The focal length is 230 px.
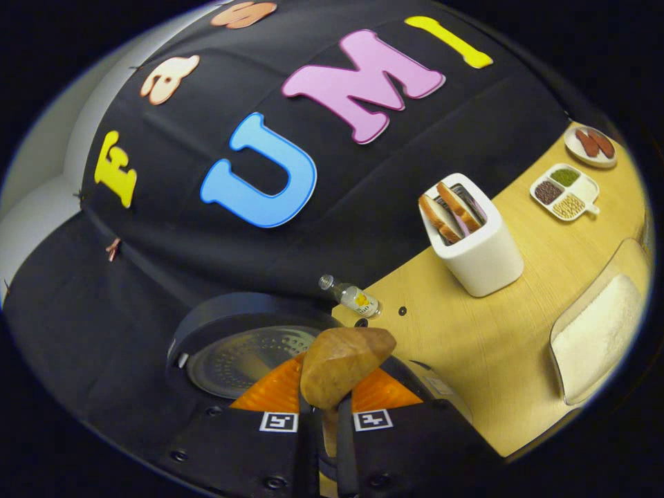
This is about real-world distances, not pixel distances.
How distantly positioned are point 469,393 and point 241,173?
0.759 m

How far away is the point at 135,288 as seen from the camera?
61.0 centimetres

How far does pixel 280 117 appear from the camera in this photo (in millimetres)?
459

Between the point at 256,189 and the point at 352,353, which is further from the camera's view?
the point at 256,189

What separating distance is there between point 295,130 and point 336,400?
0.585 m

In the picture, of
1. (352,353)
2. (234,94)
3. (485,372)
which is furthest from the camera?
(234,94)

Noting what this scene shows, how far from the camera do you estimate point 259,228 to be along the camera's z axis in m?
0.633

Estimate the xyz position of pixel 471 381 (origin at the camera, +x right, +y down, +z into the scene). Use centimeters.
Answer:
(23.8, 24.7, 25.2)

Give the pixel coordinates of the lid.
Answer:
(243,346)

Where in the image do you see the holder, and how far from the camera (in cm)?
(476, 238), 27.4 cm

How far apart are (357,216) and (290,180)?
0.213 meters

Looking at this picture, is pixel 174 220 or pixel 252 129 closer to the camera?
pixel 252 129

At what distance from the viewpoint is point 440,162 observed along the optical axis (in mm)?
499

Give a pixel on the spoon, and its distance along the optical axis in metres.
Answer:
(340,365), 0.073 metres

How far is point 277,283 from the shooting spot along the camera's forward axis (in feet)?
2.411

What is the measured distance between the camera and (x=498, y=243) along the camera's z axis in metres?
0.261

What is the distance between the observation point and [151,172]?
506 mm

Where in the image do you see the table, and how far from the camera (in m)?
(465, 353), 0.306 m

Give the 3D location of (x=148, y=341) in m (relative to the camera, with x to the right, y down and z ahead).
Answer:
(-0.821, 0.468, 0.654)

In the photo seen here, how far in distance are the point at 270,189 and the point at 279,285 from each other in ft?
1.209

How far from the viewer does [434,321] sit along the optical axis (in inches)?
16.39
